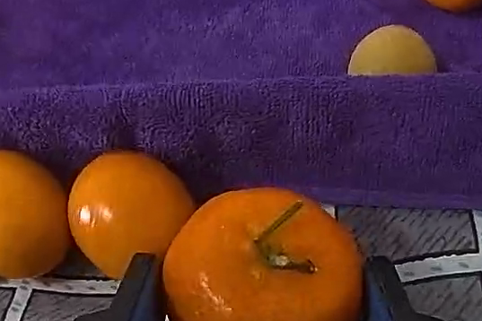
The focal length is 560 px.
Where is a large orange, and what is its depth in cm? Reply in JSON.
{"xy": [258, 273], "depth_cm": 10.2}
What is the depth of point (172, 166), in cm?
14.5
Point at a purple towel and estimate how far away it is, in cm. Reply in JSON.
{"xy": [179, 2], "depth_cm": 22.0}
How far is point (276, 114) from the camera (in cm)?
13.4
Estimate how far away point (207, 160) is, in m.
0.144
